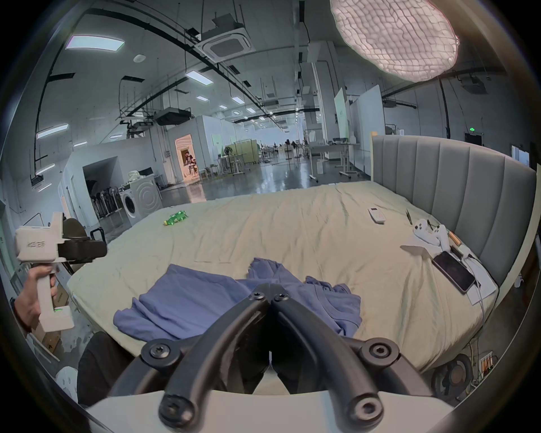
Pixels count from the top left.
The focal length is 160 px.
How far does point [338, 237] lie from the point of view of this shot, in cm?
52.4 cm.

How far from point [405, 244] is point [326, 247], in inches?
It's about 10.9 in.

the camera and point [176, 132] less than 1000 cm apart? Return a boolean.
true

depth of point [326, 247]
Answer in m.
Roughly 0.493 m.

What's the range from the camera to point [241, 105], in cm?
652.1 cm from the camera.

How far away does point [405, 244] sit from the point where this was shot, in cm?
The depth is 39.7 cm.

